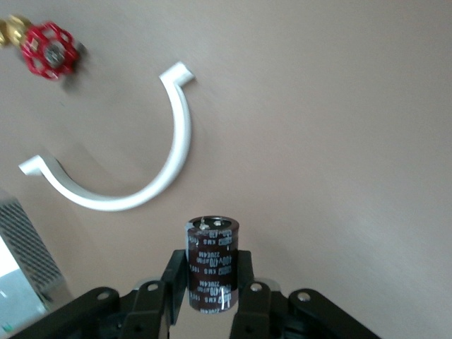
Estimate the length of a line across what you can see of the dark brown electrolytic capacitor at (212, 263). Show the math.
Physical size ≈ 5.3 cm
Edge pixels: (212, 216), (212, 313)
Apparent size = 313 − 216 = 97 px
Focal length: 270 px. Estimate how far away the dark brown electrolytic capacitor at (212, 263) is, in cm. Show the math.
Depth = focal length × physical size / apparent size = 270 × 5.3 / 97 = 14.8 cm
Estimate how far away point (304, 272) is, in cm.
28.4
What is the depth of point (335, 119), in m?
0.266
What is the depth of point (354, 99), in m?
0.262
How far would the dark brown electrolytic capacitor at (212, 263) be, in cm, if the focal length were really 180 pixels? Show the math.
Depth = focal length × physical size / apparent size = 180 × 5.3 / 97 = 9.8 cm
